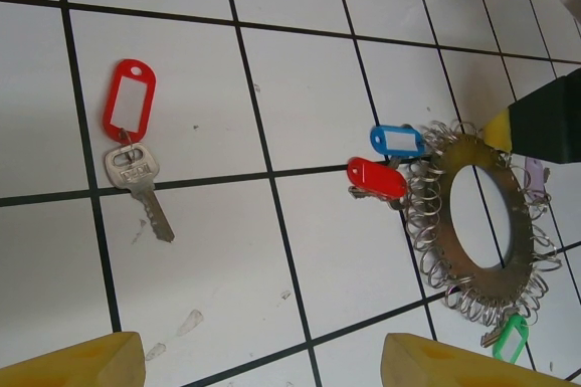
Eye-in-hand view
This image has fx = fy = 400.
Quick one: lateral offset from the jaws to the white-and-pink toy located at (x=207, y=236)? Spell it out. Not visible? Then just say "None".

None

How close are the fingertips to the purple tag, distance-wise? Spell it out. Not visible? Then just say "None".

thirty-nine centimetres

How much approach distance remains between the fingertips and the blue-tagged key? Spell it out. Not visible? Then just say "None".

twenty-two centimetres

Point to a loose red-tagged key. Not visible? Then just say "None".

(x=130, y=104)

